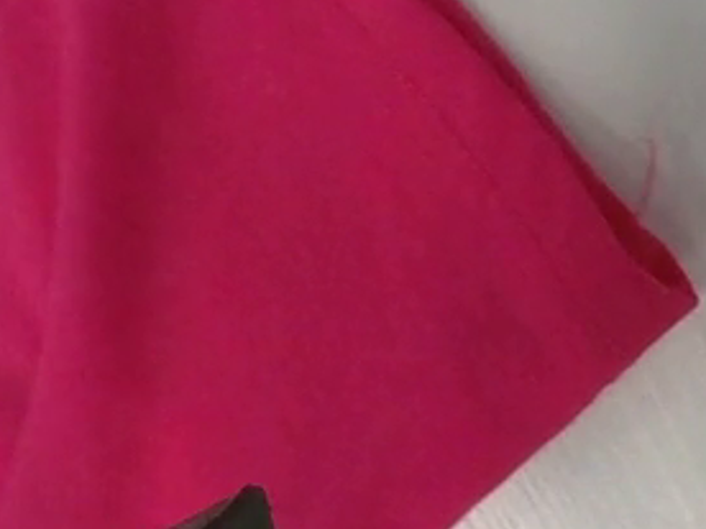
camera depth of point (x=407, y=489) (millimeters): 215
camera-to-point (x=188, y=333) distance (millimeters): 232
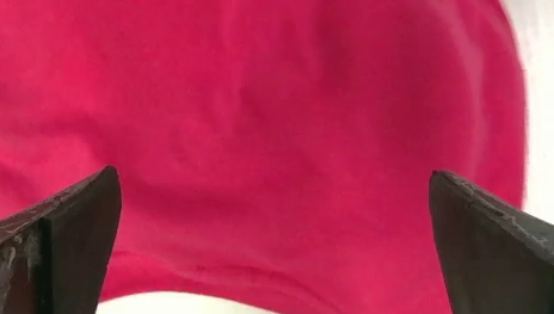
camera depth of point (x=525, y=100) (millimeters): 241
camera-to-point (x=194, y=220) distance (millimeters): 293
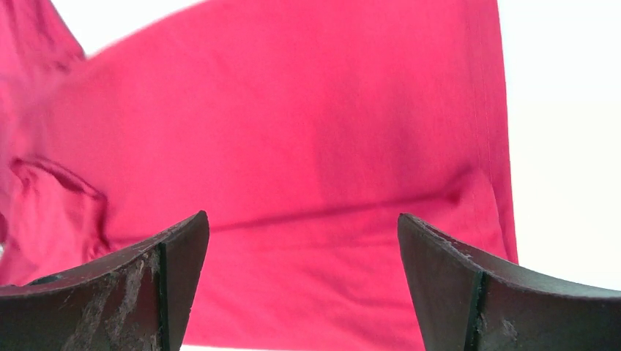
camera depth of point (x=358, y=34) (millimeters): 242
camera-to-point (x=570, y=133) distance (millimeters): 202
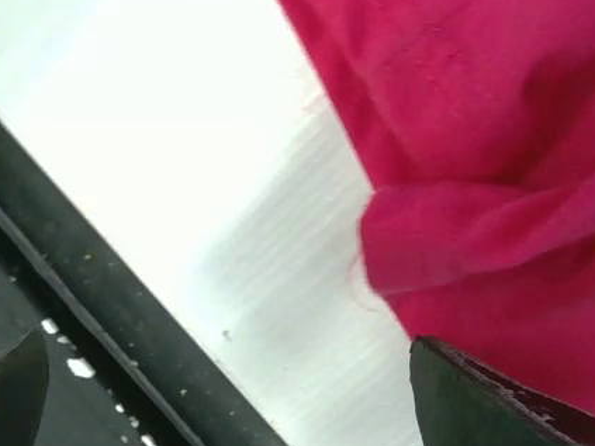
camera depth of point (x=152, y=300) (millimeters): 202
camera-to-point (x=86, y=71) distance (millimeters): 190
